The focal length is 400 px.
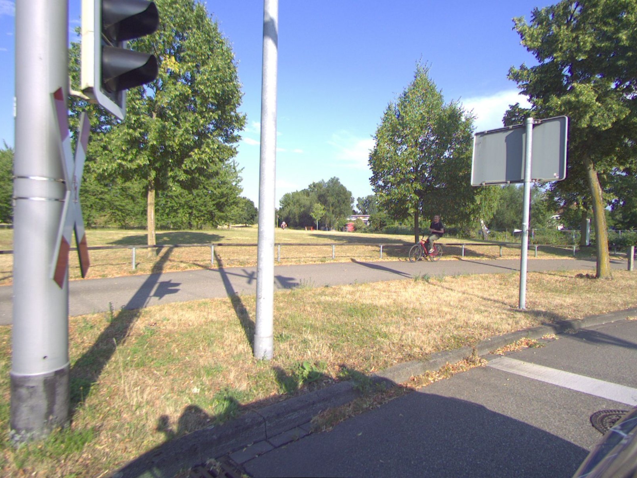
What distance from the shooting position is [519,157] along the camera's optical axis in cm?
784

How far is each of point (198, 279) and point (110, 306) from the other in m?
3.03

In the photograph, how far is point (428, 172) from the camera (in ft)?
57.4

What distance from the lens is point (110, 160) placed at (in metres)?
12.3

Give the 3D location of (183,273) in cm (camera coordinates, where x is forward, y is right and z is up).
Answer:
(1092, -377, -91)

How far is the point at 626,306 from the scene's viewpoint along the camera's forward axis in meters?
7.62

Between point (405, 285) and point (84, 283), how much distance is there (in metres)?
7.72

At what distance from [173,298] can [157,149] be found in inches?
262

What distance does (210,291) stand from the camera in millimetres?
8401

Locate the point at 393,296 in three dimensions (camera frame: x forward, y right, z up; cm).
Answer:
(808, 152, -112)

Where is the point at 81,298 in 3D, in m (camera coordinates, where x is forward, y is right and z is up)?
(7.35, -4.49, -1.09)

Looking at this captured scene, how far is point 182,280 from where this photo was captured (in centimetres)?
966

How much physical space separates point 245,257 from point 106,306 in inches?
307

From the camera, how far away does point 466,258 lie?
693 inches

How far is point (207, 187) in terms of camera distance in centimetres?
3699

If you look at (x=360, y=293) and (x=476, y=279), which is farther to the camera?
(x=476, y=279)

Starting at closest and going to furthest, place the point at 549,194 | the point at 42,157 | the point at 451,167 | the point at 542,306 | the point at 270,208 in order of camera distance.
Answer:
the point at 270,208 < the point at 542,306 < the point at 451,167 < the point at 549,194 < the point at 42,157

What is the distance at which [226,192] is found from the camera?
3932 centimetres

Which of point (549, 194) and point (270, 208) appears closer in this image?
point (270, 208)

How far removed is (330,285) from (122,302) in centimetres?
434

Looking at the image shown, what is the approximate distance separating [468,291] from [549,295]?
1.65 metres

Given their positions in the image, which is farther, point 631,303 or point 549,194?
point 549,194

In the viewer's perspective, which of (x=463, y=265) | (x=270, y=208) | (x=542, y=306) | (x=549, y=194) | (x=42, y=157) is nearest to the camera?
(x=270, y=208)
